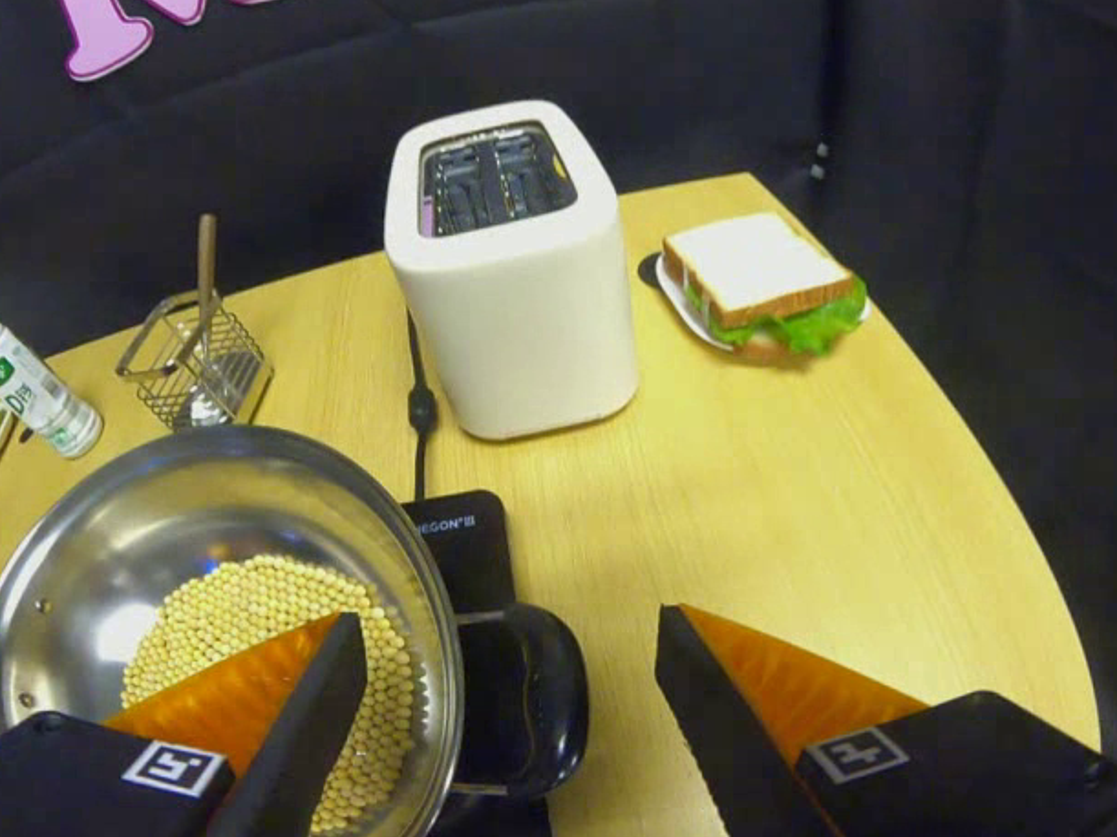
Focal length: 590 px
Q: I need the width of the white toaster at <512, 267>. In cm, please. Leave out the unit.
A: 11.3
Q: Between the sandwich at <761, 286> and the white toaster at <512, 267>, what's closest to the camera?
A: white toaster
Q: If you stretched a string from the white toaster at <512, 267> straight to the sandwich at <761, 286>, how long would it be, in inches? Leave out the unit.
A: 7.4
